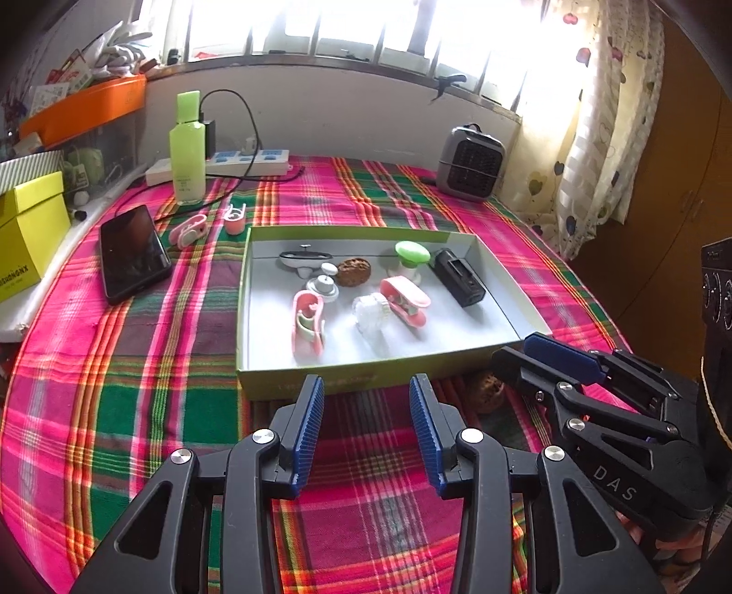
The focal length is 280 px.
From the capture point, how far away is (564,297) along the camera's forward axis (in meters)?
0.32

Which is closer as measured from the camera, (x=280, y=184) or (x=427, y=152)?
(x=280, y=184)

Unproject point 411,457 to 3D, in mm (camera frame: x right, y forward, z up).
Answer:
(27, 153, -89)

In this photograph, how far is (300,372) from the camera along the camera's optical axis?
14.2 cm

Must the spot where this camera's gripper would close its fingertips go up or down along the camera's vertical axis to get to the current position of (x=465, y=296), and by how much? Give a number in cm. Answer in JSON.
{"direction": "up", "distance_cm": 4.8}

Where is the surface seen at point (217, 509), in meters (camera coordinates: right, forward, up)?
(-0.079, 0.107, -0.106)

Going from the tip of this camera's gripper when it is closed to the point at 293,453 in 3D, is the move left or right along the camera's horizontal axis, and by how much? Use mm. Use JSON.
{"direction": "left", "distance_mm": 21}

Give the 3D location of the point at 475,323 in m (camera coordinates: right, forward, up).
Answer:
(0.099, 0.243, -0.011)

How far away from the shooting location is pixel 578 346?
0.25 metres

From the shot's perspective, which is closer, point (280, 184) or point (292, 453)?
point (292, 453)

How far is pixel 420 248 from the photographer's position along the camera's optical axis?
25.2 cm

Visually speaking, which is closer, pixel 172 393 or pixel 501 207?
pixel 172 393

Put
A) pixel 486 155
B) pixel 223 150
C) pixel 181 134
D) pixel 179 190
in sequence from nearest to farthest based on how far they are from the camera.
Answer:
pixel 181 134 → pixel 179 190 → pixel 486 155 → pixel 223 150

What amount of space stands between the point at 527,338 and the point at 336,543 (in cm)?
16.6

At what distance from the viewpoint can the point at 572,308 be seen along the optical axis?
30.2 cm

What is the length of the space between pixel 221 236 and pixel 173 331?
0.410 ft

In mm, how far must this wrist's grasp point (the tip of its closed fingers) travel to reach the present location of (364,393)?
51

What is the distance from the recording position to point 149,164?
0.43 m

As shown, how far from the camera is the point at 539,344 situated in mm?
151

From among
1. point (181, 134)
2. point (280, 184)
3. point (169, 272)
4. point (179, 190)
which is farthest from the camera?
point (280, 184)

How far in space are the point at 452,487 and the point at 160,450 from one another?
0.16 meters

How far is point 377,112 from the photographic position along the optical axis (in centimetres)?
51.5

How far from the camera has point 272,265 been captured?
242 mm

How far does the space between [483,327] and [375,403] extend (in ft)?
0.42

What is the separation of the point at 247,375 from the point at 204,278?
133 mm

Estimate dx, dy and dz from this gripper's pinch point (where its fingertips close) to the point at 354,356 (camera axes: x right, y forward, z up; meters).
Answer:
(-0.008, 0.064, 0.003)

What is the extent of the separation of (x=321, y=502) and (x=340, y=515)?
0.01m
